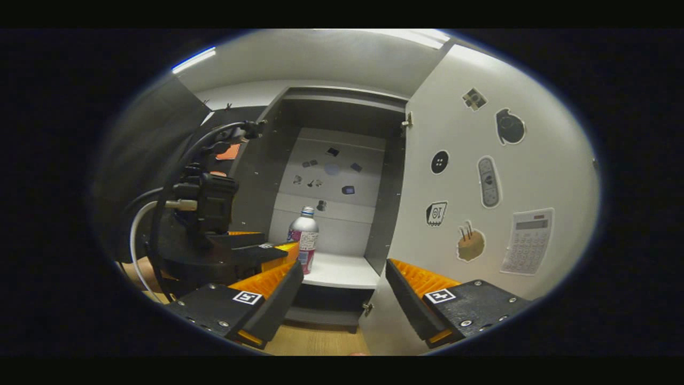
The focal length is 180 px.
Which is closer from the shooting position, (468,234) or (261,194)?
(468,234)

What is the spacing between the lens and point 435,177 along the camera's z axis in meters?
0.22

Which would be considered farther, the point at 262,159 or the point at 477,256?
the point at 262,159

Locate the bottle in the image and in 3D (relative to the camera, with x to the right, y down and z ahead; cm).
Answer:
(304, 238), at (-7.7, 9.6, 33.2)

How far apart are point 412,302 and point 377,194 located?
0.57 metres

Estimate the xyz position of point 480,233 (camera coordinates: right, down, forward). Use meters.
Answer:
(0.124, 0.038, 0.115)

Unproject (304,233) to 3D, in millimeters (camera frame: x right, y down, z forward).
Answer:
(-77, 84, 331)

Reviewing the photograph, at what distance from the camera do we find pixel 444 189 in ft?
0.63

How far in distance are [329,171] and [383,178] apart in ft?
0.67

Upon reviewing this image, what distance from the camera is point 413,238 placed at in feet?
0.83

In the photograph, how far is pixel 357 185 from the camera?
2.101 feet

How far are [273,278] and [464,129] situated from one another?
10.29 inches

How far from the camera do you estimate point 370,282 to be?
1.202ft

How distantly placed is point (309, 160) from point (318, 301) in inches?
24.49

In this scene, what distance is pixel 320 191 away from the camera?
629 millimetres

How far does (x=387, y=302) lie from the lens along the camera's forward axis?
0.887 feet

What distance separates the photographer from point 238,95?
3.338ft

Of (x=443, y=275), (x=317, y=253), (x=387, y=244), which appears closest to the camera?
(x=443, y=275)
